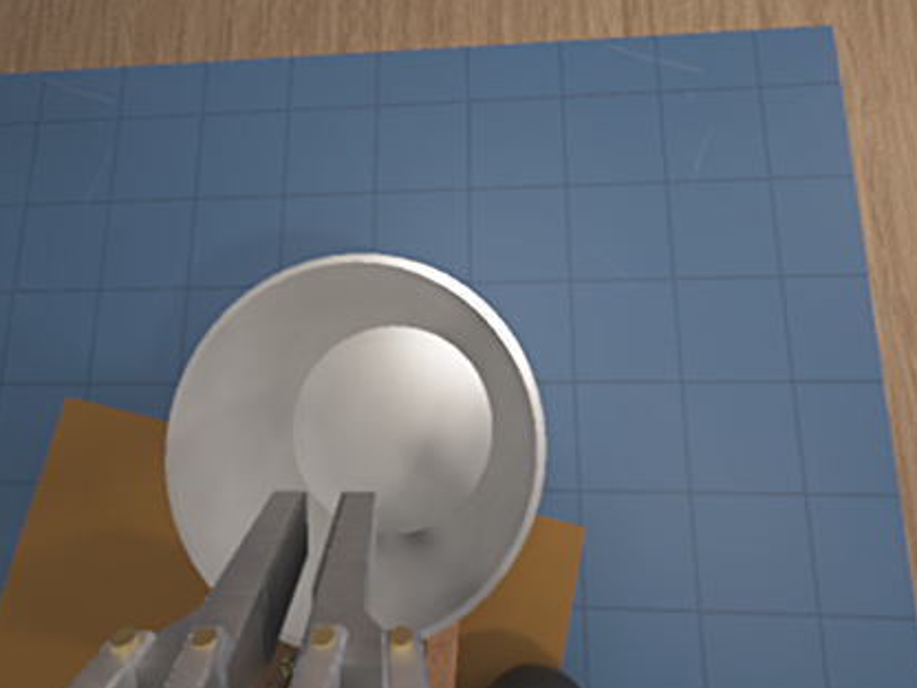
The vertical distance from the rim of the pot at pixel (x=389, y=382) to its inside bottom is 75 mm.
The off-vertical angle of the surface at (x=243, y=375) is 12°.
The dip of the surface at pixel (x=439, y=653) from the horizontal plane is 0°.
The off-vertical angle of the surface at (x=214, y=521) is 6°.
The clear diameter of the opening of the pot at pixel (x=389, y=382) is 140 mm.
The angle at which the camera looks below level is 83°.
